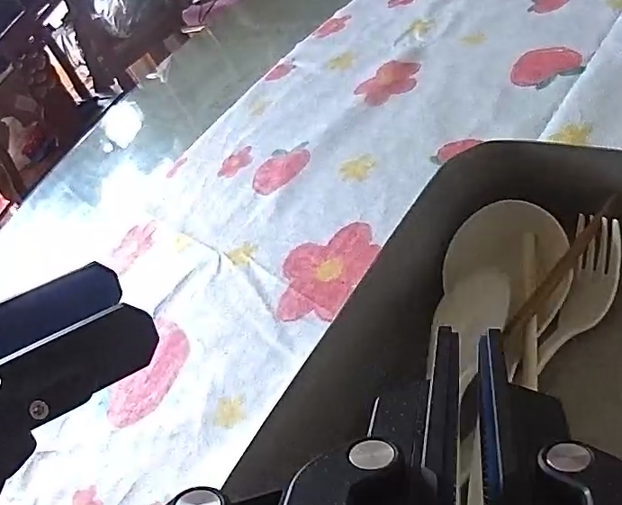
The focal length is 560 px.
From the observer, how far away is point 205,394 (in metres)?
0.29

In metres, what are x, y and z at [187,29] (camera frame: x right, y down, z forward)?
(-0.417, -0.672, 1.612)

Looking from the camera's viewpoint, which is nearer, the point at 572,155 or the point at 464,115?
the point at 572,155

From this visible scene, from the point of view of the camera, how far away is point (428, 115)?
353 mm

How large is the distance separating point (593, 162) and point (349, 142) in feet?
0.69

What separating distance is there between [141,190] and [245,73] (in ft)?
0.58

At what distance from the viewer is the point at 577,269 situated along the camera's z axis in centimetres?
19.4

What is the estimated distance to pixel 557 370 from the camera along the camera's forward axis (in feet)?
0.64

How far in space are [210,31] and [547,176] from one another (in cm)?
72.1

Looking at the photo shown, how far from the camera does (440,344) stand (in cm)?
11.2

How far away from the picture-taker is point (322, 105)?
1.430 feet

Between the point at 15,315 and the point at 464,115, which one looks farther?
the point at 464,115

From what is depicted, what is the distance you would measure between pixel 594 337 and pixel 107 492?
26.9 cm

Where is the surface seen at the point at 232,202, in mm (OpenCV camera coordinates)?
(-59, -35, 407)

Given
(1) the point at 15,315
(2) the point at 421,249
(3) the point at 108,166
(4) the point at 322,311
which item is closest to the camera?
(1) the point at 15,315

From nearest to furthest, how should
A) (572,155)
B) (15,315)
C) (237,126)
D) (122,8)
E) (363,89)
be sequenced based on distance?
(15,315) < (572,155) < (363,89) < (237,126) < (122,8)

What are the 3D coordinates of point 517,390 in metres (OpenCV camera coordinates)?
(0.037, 0.026, 0.094)

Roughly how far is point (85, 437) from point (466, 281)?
26.1cm

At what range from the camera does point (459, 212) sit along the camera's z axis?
23.0cm

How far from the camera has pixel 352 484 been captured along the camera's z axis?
7.7 cm

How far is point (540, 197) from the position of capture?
21.5 centimetres

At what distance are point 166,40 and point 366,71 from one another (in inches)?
57.64

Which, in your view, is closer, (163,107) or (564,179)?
(564,179)
